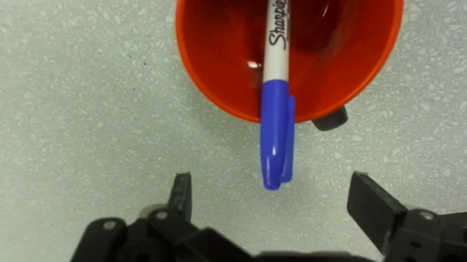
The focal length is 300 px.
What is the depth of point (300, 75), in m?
0.172
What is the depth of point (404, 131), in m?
0.234
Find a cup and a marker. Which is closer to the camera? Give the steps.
Cup: pixel (342, 29), depth ≈ 16.2 cm
Marker: pixel (277, 107), depth ≈ 13.6 cm
Depths: 13.6 < 16.2
Answer: marker
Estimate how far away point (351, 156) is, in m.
0.256
